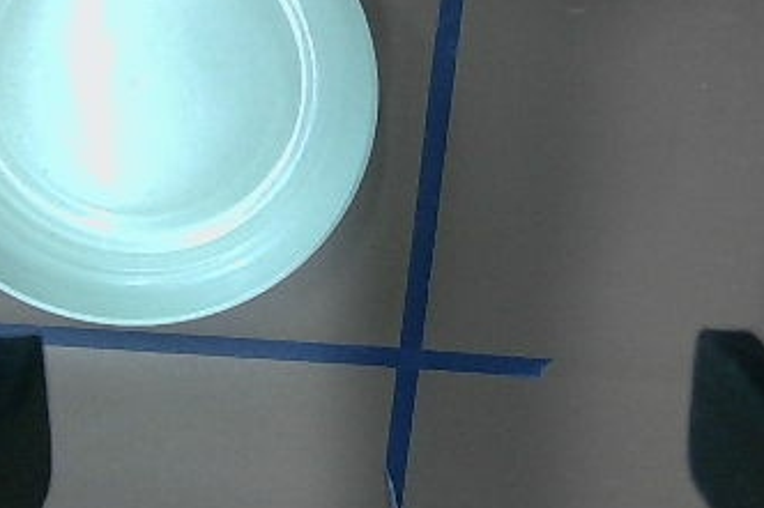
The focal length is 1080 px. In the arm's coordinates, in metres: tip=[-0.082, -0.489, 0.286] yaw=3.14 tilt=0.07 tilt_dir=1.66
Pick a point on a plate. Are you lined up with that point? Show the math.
Plate: pixel (125, 79)
Where the gripper would land: (329, 12)
Offset right in the picture ≈ -0.083 m
Offset up in the picture ≈ -0.028 m
Picture right, in the arm's axes = (cos(yaw), sin(yaw)) = (cos(3.14), sin(3.14)) = (-1.000, 0.002)
Picture up, in the arm's axes = (-sin(yaw), cos(yaw)) = (-0.002, -1.000)
Move = offset right × picture right + offset up × picture up = -0.083 × (-1.000, 0.002) + (-0.028) × (-0.002, -1.000) = (0.083, 0.028) m
Target = tip + move = (-0.082, -0.489) + (0.083, 0.028) = (0.001, -0.461) m
Length of the move = √(0.083² + 0.028²) = 0.088 m
Lined up (within 0.02 m)? 0.088 ≥ 0.02, so no
